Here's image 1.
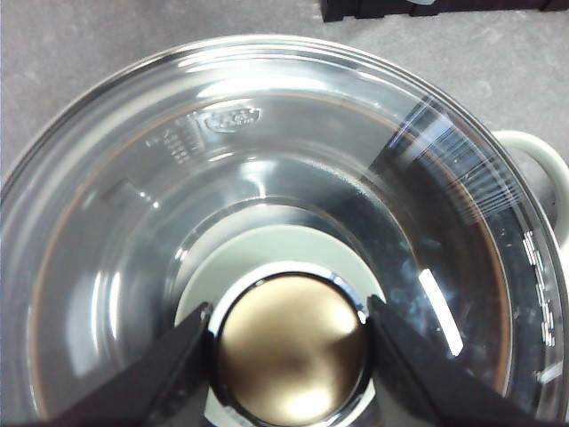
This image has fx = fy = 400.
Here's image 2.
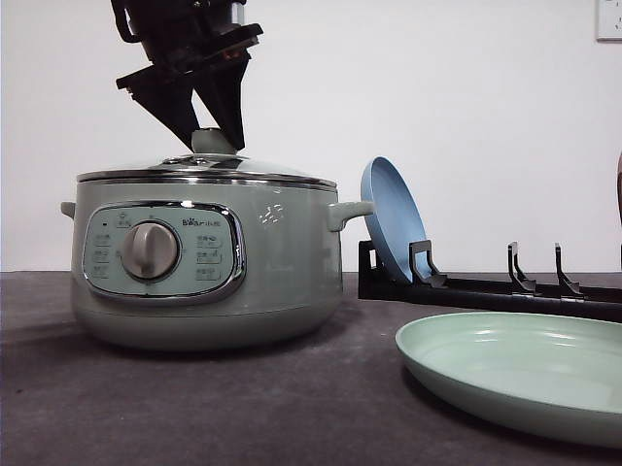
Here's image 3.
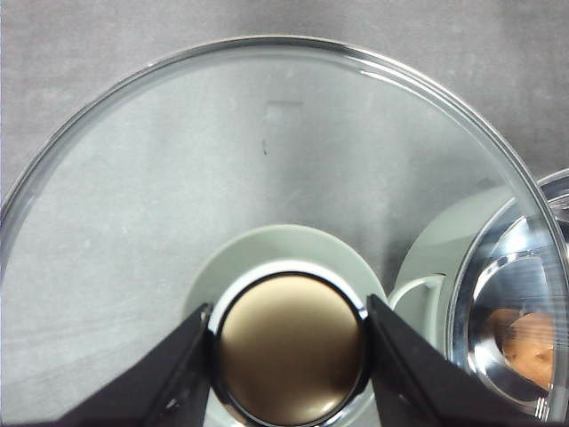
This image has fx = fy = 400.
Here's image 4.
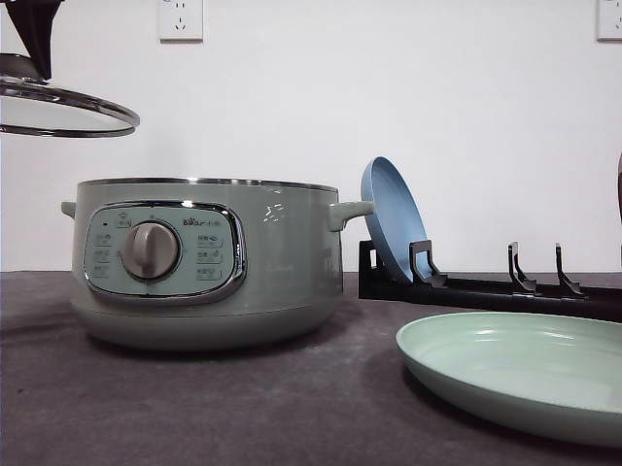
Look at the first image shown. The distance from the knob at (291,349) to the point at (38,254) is 12.3cm.
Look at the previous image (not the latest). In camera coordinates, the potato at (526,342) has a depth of 30.2cm.
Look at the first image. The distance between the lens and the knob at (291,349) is 10.4cm.
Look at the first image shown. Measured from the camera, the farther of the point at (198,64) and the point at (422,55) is the point at (422,55).
